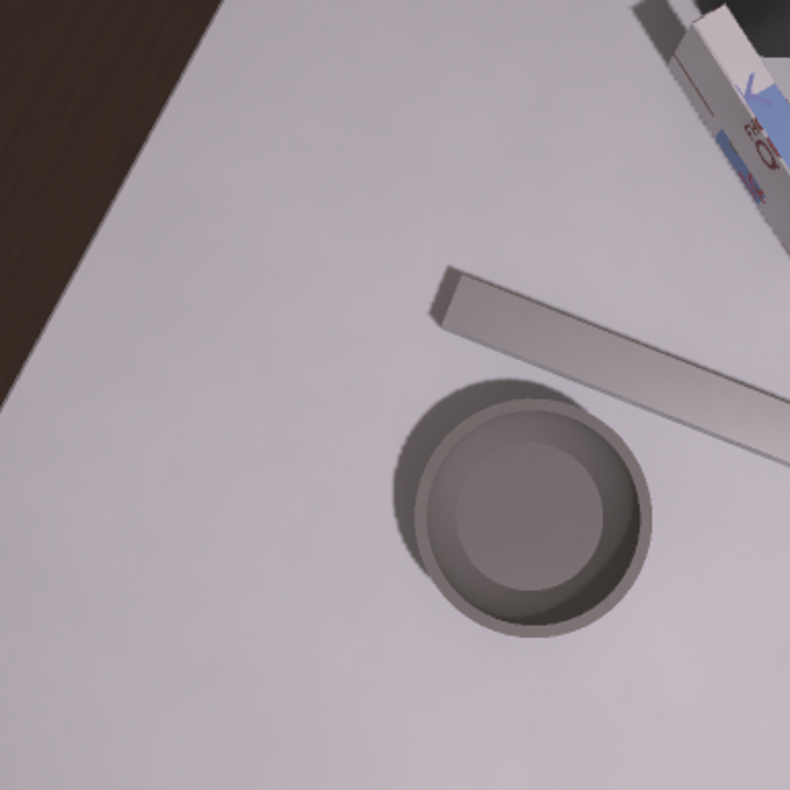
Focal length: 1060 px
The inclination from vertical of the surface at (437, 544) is 34 degrees.
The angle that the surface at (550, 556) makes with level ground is 0 degrees.
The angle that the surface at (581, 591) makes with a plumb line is 40 degrees.
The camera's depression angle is 84 degrees.
